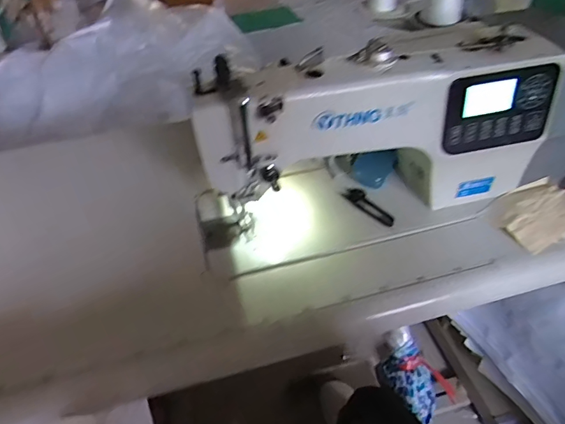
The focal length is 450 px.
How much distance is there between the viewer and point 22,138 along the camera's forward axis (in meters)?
1.53

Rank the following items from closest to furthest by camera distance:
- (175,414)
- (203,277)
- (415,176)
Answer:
(203,277) < (415,176) < (175,414)

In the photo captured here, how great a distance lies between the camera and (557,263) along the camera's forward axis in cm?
61.0

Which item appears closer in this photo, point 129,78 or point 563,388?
point 563,388

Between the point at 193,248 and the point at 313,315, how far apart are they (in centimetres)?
19.2

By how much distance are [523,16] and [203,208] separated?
72.7 cm

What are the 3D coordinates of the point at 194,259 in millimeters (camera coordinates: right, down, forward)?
(-121, 64, 623)

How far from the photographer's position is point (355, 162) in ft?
2.38

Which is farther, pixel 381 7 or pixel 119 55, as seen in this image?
pixel 119 55

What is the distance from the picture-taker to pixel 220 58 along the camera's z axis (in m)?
0.51

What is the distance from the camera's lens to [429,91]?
55.2 centimetres

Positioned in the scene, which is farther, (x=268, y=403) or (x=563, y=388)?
(x=268, y=403)

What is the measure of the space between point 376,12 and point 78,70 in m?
1.03

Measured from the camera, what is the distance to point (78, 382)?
1.712 feet

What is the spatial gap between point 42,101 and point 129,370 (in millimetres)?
1255

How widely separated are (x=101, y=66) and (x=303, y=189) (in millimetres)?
1132

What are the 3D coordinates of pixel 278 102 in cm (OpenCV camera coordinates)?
(-0.5, -12.1, 49.8)

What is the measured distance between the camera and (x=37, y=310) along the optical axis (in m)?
0.69

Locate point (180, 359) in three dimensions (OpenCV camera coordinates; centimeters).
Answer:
(-12.1, 17.3, 54.3)

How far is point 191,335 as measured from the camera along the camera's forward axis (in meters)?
0.55

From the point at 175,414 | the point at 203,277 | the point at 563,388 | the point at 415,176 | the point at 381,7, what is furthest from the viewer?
the point at 175,414

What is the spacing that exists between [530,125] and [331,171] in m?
0.30

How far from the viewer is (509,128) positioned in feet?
1.96
